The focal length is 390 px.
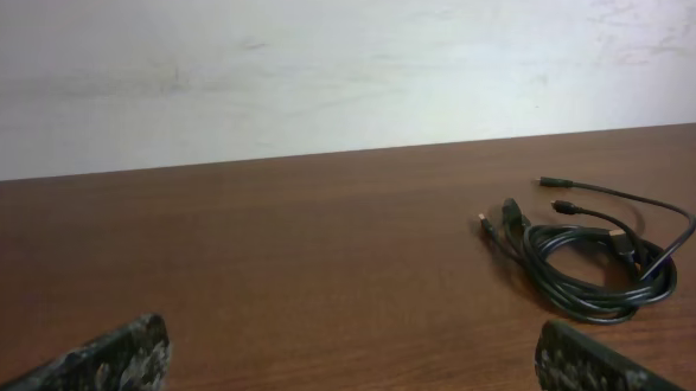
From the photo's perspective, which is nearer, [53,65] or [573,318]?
[573,318]

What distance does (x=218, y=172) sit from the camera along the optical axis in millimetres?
581

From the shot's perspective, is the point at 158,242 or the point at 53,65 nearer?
the point at 158,242

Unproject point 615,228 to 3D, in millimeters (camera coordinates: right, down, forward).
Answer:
(294, 36, 409)

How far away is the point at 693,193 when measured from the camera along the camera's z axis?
465 millimetres

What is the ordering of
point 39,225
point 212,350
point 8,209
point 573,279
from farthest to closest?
1. point 8,209
2. point 39,225
3. point 573,279
4. point 212,350

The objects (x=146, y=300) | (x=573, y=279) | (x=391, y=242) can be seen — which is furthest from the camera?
(x=391, y=242)

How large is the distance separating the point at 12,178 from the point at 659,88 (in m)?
1.064

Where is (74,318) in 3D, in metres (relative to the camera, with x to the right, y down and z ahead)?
(-0.236, 0.106, 0.334)

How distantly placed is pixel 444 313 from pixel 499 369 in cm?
6.2

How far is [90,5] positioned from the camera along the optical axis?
0.504 meters

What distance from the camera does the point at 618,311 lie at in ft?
0.988

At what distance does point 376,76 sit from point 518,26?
0.746 ft

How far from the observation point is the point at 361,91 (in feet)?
1.951

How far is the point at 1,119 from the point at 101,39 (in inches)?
7.57

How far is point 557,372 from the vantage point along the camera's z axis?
86mm

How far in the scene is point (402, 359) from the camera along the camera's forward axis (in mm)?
280

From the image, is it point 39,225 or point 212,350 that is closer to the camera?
point 212,350

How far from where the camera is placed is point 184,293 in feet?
1.164

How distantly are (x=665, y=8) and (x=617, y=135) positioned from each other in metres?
0.200

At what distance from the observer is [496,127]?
25.45 inches

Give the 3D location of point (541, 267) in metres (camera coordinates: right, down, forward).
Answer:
(0.169, 0.063, 0.329)

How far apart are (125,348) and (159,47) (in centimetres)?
55.8
